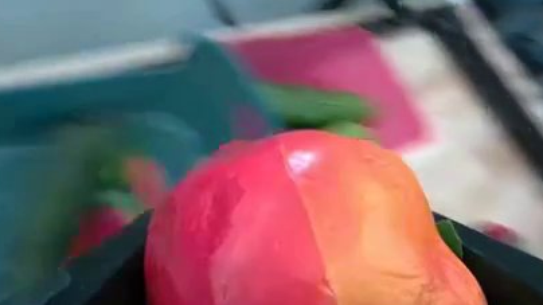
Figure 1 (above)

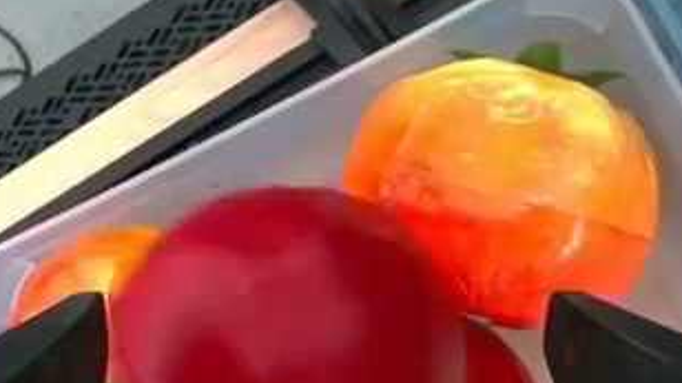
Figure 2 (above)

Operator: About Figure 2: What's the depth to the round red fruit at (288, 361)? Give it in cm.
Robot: 10.8
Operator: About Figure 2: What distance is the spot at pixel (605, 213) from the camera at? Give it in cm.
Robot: 15.3
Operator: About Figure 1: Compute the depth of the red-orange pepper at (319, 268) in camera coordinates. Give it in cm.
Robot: 6.5
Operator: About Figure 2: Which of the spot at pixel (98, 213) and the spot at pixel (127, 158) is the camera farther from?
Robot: spot at pixel (127, 158)
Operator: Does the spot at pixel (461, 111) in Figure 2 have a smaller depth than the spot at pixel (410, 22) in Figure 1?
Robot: Yes
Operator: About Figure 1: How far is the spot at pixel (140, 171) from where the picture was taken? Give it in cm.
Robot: 28.7
